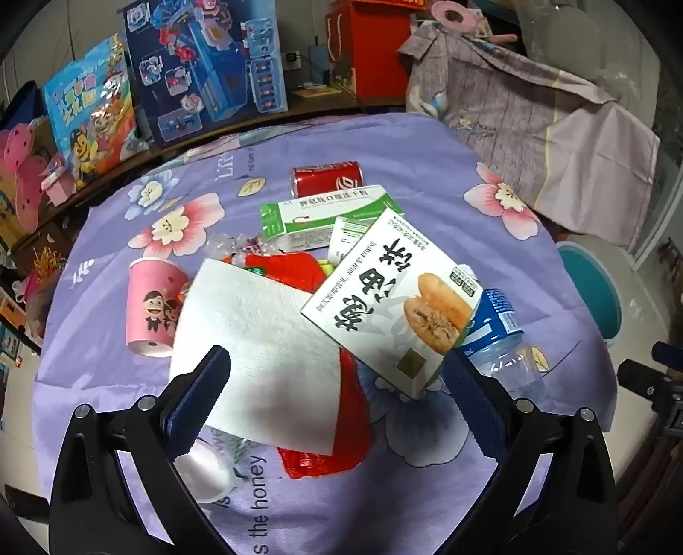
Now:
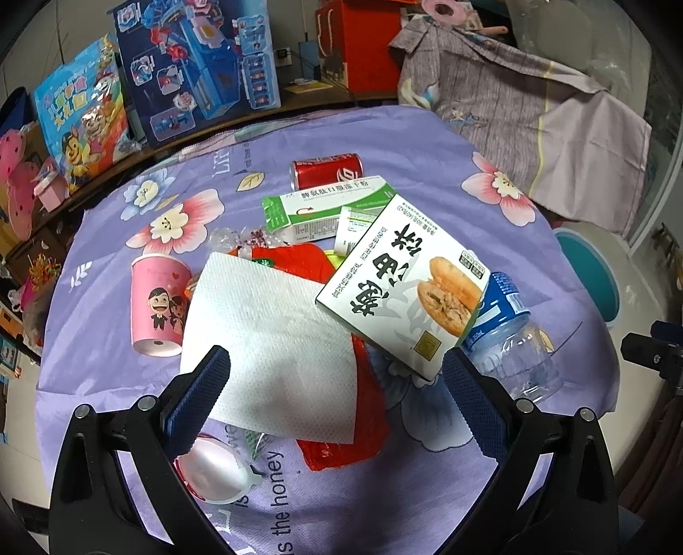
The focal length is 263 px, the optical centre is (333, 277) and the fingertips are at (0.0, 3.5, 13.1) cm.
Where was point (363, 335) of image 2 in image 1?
[347, 349]
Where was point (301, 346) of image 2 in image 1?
[286, 356]
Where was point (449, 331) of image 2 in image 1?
[435, 350]
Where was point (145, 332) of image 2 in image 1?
[139, 334]
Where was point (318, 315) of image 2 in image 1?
[307, 325]
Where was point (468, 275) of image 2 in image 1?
[458, 292]
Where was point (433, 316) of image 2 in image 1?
[419, 334]
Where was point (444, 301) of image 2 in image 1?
[431, 319]
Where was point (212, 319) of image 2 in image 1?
[202, 325]
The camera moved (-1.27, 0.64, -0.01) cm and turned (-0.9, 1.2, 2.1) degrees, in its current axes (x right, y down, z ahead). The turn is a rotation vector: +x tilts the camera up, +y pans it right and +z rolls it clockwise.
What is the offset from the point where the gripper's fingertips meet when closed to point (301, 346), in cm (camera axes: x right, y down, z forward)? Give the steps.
Match in image 1: (286, 356)
Lens distortion: small
Corrected for the turn = (286, 356) rotated by (0.9, -1.2, -2.1) degrees = (283, 354)
Shift in x = 283 - 301 = -18 px
Pixels from centre = 283 - 333 = -50 px
Depth = (focal length * move right - pixels from centre * move ahead) / shift = (263 * (-1.27) - (-50) * (-0.01)) / (-18) = (-334.01 - 0.5) / (-18) = -334.51 / (-18) = 18.6 cm
Right of the camera: about -2.4 cm
Down from the camera: about 5.0 cm
From the fingertips = (right, down, depth) - fingertips = (-2.4, 5.0, 18.6) - (0.0, 3.5, 13.1) = (-2.4, 1.5, 5.5) cm
Is that point where the fingertips would close? no
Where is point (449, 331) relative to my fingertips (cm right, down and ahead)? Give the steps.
Match in image 1: (435, 350)
Lens distortion: too large to triangulate
Estimated depth: about 16.3 cm
Right of the camera: about 7.8 cm
Down from the camera: about 3.7 cm
From the fingertips = (right, down, depth) - fingertips = (7.8, 3.7, 16.3) - (0.0, 3.5, 13.1) = (7.8, 0.2, 3.2) cm
Is that point where the fingertips would close? no
